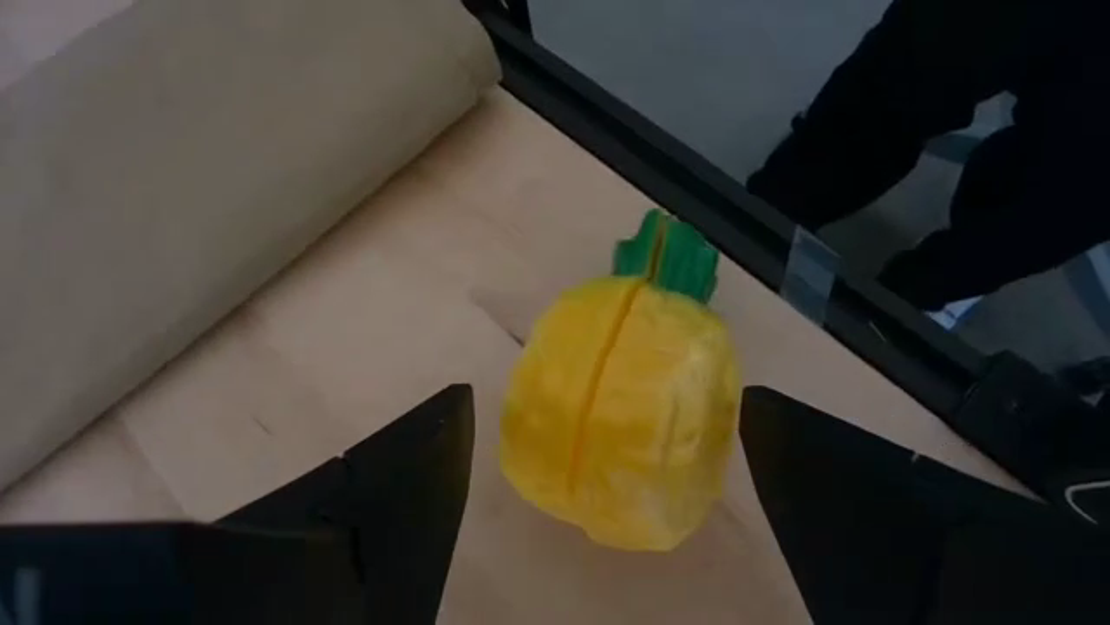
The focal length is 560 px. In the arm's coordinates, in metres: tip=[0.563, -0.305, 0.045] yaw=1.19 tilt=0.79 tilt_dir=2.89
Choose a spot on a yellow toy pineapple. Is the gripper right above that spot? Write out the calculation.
Yellow toy pineapple: at (620, 417)
Where the gripper would land: (610, 416)
Offset right in the image ≈ 0.002 m
Offset up in the image ≈ -0.001 m
Image right, in the arm's axes = (cos(yaw), sin(yaw)) = (cos(1.19), sin(1.19)) = (0.372, 0.928)
Image up, in the arm's axes = (-sin(yaw), cos(yaw)) = (-0.928, 0.372)
Move = offset right * image right + offset up * image up = 0.002 * (0.372, 0.928) + (-0.001) * (-0.928, 0.372) = (0.002, 0.001) m
New position = tip + move = (0.563, -0.305) + (0.002, 0.001) = (0.565, -0.304) m
Distance to move = sqrt(0.002^2 + 0.001^2) = 0.002 m
Lined up (within 0.02 m)? 0.002 < 0.02, so yes
